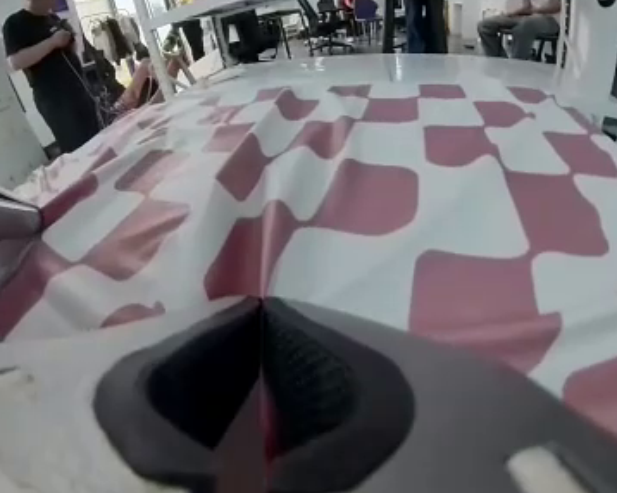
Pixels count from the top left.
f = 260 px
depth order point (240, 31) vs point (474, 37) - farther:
point (474, 37)
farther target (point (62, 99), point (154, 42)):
point (62, 99)
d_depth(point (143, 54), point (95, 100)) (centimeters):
215.6
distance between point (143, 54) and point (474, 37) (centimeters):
603.7
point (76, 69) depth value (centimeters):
90.6
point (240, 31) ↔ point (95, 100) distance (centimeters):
132.9
